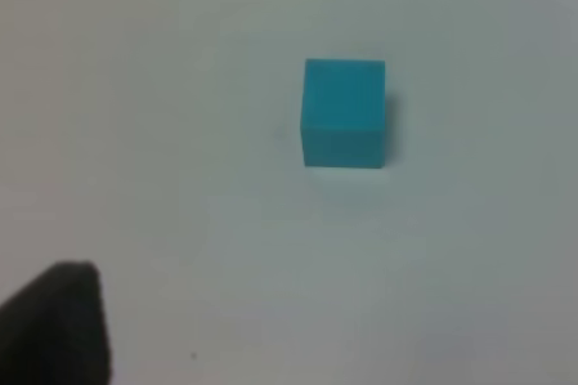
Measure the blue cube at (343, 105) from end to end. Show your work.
Real size ≈ 5.4 cm
Endpoints: (343, 61), (343, 166)
Size in pixels = 166 − 61 = 105 px
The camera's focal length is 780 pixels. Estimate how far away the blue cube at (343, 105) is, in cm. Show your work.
Depth = focal length × real size / size in pixels = 780 × 5.4 / 105 = 40.1 cm
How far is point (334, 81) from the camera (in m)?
0.385
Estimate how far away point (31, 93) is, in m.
0.428
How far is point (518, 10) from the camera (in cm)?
46.7
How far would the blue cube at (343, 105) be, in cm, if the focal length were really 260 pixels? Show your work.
Depth = focal length × real size / size in pixels = 260 × 5.4 / 105 = 13.4 cm
